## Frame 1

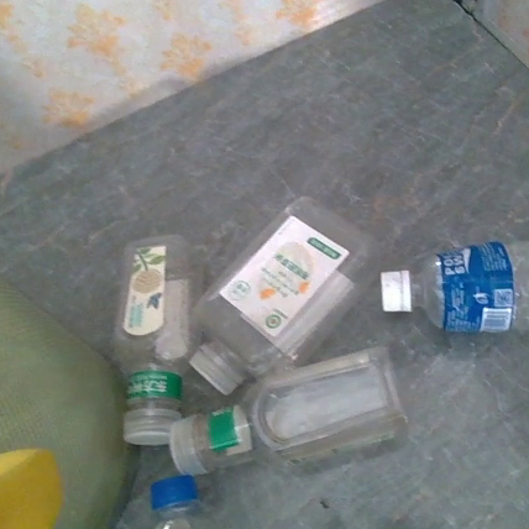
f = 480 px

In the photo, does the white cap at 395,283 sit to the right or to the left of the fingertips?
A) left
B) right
B)
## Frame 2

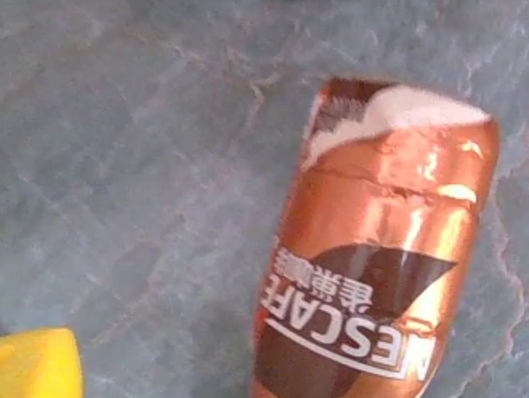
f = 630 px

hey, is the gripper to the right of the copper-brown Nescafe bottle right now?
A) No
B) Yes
A)
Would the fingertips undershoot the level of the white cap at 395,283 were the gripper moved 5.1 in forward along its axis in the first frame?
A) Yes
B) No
A)
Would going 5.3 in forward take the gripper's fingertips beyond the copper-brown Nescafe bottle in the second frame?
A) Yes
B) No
A)
